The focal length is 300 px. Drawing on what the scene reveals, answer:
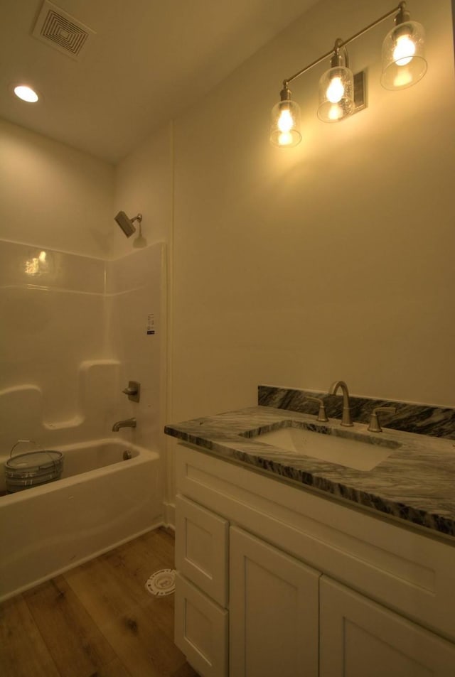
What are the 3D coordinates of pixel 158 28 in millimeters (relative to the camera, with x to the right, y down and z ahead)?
(-326, -1477, 1444)

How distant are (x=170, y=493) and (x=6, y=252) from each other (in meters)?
1.92

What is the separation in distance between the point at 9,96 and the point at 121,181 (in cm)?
82

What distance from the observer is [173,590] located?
4.67ft

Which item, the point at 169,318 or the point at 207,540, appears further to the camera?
the point at 169,318

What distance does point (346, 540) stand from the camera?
24.5 inches

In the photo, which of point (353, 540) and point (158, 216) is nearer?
point (353, 540)

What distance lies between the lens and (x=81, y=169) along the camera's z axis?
2.42 metres

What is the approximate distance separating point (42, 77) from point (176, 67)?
0.77 m

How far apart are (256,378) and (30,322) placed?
166 centimetres

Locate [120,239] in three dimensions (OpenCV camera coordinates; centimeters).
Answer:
(-88, -82, 249)

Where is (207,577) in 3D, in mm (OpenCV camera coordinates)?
(-58, 714, 908)

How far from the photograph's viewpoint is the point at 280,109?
4.04 feet

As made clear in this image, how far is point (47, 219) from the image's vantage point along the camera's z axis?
7.36ft

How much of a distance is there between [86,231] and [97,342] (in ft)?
2.95

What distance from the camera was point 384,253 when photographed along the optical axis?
1.09 m

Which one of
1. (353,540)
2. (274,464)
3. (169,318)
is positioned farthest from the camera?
(169,318)

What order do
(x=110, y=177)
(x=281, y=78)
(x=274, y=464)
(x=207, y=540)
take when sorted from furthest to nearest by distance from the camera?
(x=110, y=177) > (x=281, y=78) > (x=207, y=540) > (x=274, y=464)

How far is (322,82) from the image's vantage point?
1097 millimetres

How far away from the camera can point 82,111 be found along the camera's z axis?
198 centimetres

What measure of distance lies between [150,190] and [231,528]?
7.14ft

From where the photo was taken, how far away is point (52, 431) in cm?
213

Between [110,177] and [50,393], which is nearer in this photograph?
[50,393]
